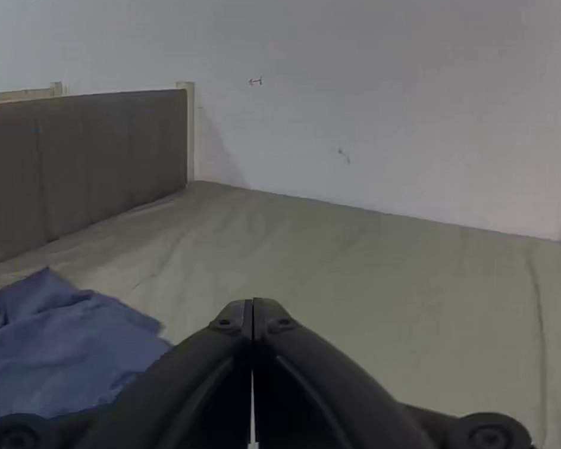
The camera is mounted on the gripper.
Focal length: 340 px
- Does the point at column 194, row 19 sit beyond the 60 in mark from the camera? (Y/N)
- N
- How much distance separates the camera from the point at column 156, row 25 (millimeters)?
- 1131 mm
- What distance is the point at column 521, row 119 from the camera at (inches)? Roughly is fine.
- 33 in
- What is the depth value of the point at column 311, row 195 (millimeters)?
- 1178 mm
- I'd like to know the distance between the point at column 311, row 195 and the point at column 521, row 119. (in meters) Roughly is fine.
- 0.75 m
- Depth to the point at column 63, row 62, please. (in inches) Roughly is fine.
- 54 in
